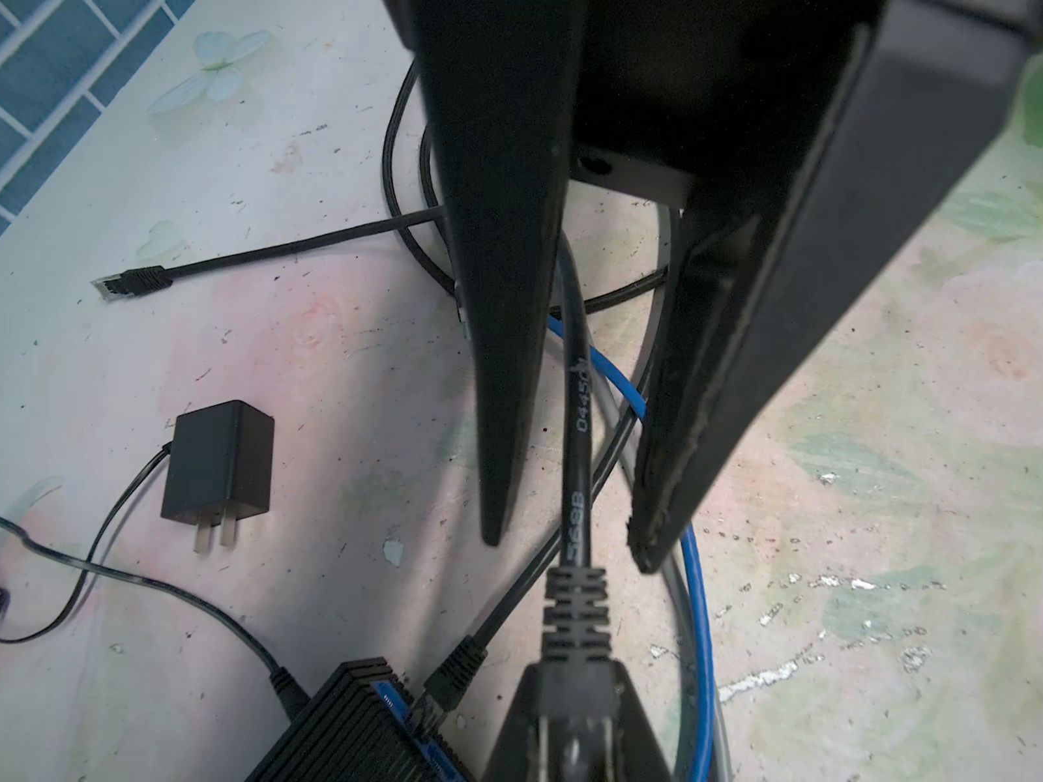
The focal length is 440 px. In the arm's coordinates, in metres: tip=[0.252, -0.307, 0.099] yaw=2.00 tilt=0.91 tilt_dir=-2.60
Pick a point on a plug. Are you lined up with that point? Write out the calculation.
Plug: pixel (216, 492)
Spot straight below the gripper: (567, 681)
Error right in the image ≈ -0.169 m
Error up in the image ≈ 0.068 m
Image right, in the arm's axes = (cos(yaw), sin(yaw)) = (cos(2.00), sin(2.00)) = (-0.416, 0.909)
Image up, in the arm's axes = (-sin(yaw), cos(yaw)) = (-0.909, -0.416)
Move = error right · image right + error up · image up = -0.169 · (-0.416, 0.909) + 0.068 · (-0.909, -0.416) = (0.008, -0.182) m
Goal = tip + move = (0.252, -0.307) + (0.008, -0.182) = (0.260, -0.489) m
Length of the move = √(0.008² + (-0.182)²) = 0.182 m
Lined up (within 0.02 m)? 0.182 ≥ 0.02, so no
